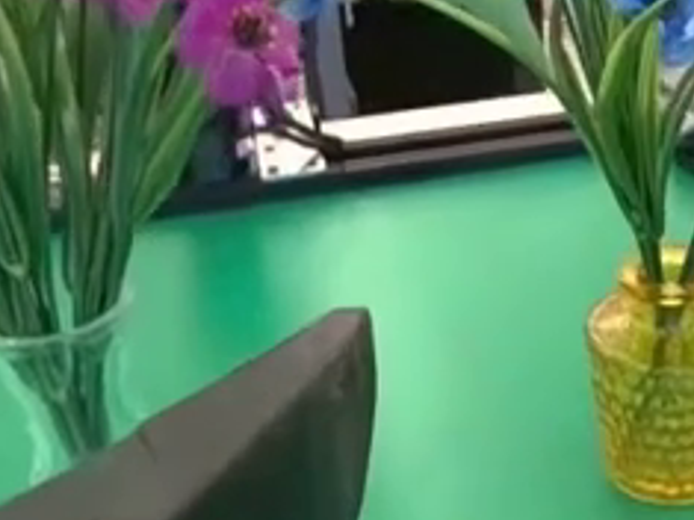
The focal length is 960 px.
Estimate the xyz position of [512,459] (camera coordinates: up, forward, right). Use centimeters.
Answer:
(-9.2, 44.6, 7.8)

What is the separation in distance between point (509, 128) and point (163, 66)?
0.57 metres

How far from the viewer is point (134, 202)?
303 mm

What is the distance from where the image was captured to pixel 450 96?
2713 mm

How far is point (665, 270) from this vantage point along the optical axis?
37.2cm

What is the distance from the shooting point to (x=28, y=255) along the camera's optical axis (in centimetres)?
29.6

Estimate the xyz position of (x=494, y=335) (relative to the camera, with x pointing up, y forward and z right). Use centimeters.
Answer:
(-4.3, 54.5, 8.5)

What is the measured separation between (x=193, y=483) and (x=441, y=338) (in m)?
0.49

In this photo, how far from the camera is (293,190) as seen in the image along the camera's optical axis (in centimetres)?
76.5

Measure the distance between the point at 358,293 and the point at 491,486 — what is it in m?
0.20

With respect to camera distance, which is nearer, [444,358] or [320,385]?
[320,385]

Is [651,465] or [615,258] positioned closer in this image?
[651,465]

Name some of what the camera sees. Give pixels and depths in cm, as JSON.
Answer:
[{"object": "small yellow vase", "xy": [668, 376], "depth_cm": 37.4}]

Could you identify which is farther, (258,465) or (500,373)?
(500,373)

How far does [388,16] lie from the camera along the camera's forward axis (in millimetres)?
2676

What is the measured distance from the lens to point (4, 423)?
1.766 feet

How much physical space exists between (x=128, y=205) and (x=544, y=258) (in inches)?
14.79

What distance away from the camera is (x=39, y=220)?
29.2 centimetres
